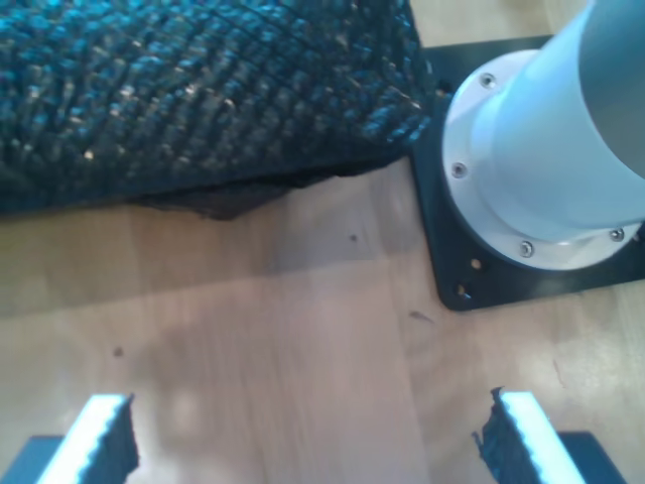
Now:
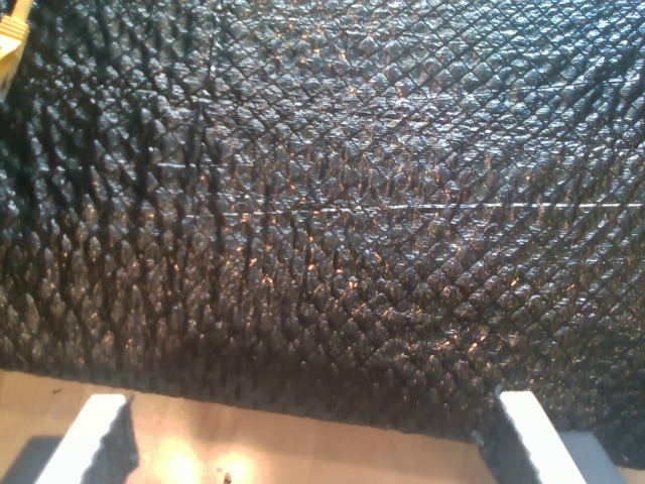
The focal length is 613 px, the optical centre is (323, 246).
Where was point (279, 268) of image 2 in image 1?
out of view
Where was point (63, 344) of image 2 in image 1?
out of view
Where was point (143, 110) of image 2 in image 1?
out of view
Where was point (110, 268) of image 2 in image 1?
out of view
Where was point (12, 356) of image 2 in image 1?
out of view
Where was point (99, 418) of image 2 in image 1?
on the gripper
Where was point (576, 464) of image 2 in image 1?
on the gripper
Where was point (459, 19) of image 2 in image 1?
out of view
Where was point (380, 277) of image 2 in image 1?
out of view
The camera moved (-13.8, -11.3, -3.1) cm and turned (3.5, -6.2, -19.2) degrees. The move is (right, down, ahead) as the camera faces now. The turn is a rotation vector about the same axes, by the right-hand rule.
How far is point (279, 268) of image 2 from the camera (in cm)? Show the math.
Match in image 1: out of view, so can't triangulate
Estimated depth ≈ 26.0 cm
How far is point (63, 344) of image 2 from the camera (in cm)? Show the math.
Match in image 1: out of view, so can't triangulate
Estimated depth ≈ 25.3 cm
